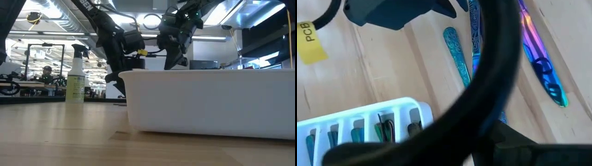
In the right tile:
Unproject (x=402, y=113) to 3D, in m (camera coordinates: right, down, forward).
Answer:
(-0.062, 0.045, 0.257)

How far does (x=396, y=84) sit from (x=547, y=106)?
0.700 ft

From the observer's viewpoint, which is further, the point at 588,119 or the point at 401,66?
the point at 401,66

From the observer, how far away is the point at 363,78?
30.1cm

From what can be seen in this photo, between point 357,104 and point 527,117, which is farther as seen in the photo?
point 357,104

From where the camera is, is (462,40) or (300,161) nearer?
(462,40)

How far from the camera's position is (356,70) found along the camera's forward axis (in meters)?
0.307

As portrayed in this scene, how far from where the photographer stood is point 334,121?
1.018 feet

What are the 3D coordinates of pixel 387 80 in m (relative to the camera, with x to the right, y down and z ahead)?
(-0.093, -0.005, 0.283)

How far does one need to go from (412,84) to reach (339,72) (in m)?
0.157

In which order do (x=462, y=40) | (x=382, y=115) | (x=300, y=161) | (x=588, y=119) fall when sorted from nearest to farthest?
(x=588, y=119) < (x=462, y=40) < (x=382, y=115) < (x=300, y=161)

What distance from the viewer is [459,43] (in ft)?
0.775

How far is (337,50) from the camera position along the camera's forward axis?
325mm

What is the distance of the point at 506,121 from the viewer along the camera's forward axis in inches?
8.42

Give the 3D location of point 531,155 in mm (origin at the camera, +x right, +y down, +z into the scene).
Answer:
(19, 16, 37)

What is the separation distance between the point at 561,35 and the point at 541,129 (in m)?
0.111

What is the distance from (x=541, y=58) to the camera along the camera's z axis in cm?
19.6

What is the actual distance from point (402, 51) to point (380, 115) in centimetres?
10.7

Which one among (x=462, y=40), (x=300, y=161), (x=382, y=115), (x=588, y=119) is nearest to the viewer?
(x=588, y=119)

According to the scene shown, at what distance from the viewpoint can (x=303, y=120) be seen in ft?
1.193

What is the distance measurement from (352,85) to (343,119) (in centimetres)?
5.8

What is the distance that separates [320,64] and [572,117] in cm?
42.2

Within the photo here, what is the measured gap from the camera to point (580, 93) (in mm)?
184
